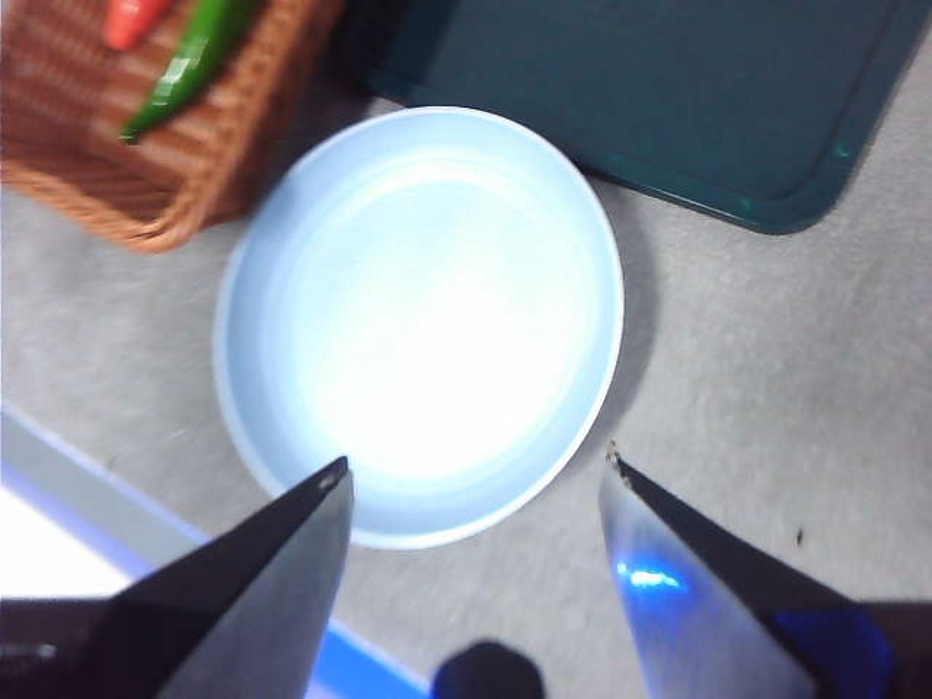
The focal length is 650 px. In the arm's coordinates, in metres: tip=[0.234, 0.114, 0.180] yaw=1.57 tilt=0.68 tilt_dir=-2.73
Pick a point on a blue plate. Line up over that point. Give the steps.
Blue plate: at (424, 319)
Where the gripper would land: (598, 509)
Gap right in the image ≈ -0.080 m
Gap up in the image ≈ 0.089 m
Image right, in the arm's axes = (cos(yaw), sin(yaw)) = (cos(1.57), sin(1.57)) = (0.001, 1.000)
Image up, in the arm's axes = (-sin(yaw), cos(yaw)) = (-1.000, 0.001)
Move = gap right · image right + gap up · image up = -0.080 · (0.001, 1.000) + 0.089 · (-1.000, 0.001) = (-0.089, -0.080) m
Target = tip + move = (0.234, 0.114) + (-0.089, -0.080) = (0.145, 0.034) m
Length of the move = √((-0.089)² + (-0.080)²) = 0.120 m
Lined up to begin with (within 0.02 m)? 0.120 ≥ 0.02, so no
